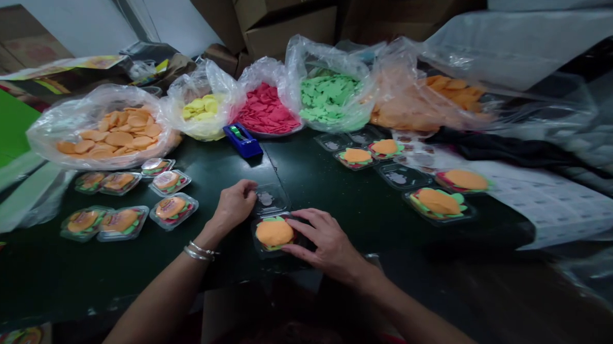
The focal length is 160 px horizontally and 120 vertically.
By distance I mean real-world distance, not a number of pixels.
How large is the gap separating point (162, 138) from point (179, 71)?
0.728 m

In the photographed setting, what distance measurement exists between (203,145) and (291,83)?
39.9cm

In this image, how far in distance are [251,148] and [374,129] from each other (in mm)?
376

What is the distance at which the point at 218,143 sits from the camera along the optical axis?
52.3 centimetres

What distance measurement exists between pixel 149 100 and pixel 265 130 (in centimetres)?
40.3

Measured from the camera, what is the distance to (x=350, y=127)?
0.530 metres

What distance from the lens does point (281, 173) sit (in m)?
0.414

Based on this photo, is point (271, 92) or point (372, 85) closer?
point (372, 85)

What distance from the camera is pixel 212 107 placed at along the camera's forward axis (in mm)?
541

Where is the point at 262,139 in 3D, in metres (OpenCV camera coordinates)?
(-0.142, -0.142, 0.510)

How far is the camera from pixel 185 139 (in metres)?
0.483

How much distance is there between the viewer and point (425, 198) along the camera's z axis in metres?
0.374

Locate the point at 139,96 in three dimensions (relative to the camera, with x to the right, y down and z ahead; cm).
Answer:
(-52.7, -32.7, 38.1)

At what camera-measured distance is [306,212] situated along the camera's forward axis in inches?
11.75

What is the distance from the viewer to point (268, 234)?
26.8 cm

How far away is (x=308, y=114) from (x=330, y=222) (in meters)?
0.412

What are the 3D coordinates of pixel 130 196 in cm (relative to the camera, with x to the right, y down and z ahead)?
(-55.3, 10.9, 38.6)

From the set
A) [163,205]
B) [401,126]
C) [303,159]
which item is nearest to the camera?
[163,205]

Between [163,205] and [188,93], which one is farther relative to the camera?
[188,93]

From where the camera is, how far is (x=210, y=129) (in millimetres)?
432

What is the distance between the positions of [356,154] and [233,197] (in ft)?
1.051

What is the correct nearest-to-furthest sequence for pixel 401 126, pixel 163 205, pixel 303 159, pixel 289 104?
1. pixel 163 205
2. pixel 303 159
3. pixel 289 104
4. pixel 401 126

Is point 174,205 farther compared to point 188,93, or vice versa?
point 188,93
